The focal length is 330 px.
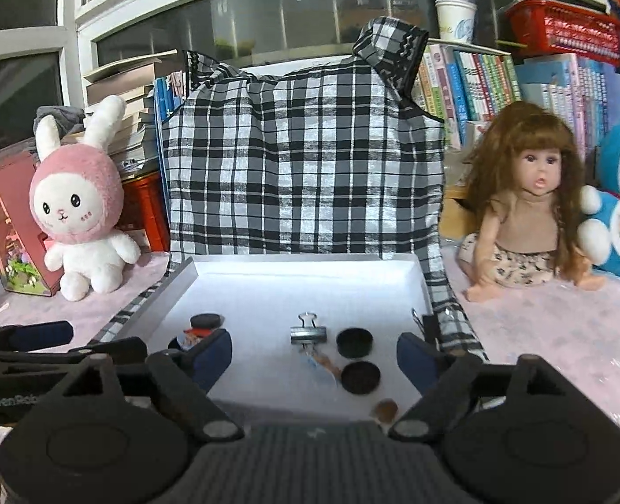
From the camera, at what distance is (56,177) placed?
13.75 inches

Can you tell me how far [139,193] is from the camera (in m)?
0.484

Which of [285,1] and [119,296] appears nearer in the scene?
[119,296]

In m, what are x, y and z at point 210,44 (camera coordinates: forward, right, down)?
(0.668, -0.247, -0.513)

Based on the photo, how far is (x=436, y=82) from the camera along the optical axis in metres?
0.429

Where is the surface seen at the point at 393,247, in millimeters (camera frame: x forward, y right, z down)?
(430, 112, -6)

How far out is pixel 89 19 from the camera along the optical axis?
0.560 metres

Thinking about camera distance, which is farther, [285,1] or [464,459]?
[285,1]

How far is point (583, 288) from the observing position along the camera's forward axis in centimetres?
31.9

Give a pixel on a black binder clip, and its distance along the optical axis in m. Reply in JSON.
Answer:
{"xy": [308, 332], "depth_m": 0.306}

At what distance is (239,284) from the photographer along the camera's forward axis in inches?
16.47

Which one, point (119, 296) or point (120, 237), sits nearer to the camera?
point (119, 296)

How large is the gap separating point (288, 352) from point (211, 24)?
0.772 metres

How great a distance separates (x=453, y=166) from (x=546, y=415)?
1.470 ft

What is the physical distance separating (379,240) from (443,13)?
442 mm

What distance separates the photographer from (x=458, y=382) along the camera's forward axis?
0.232ft

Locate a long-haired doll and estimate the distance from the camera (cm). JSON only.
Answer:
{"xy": [529, 203], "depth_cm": 33.6}

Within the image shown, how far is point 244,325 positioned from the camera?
1.138 feet

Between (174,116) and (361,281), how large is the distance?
13.87 inches
